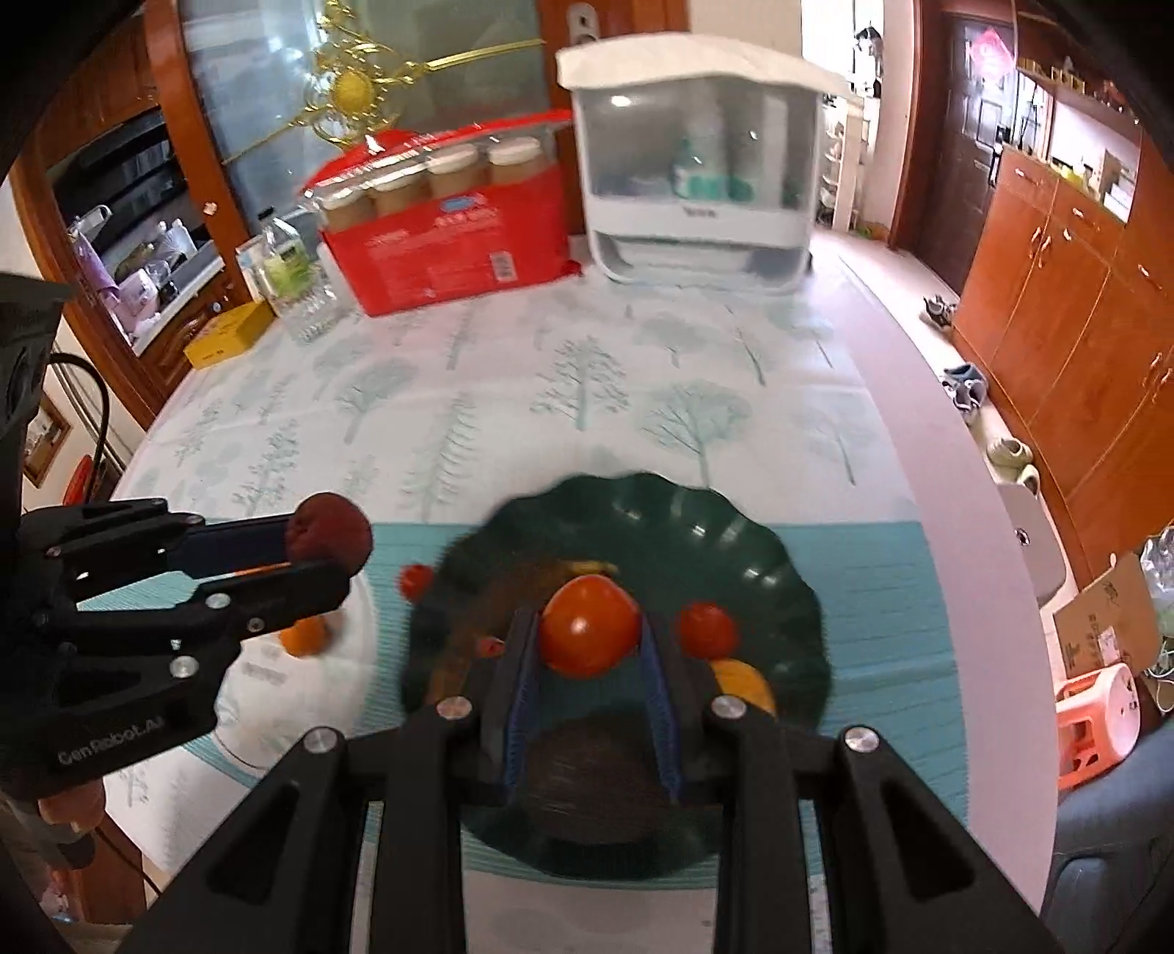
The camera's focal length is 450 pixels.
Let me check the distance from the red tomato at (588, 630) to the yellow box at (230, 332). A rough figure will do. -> around 78 cm
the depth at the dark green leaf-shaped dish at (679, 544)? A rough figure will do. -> around 27 cm
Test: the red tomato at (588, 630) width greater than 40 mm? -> no
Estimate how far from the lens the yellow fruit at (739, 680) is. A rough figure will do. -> around 19 cm
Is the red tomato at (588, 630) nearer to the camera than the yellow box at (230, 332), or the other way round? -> the red tomato
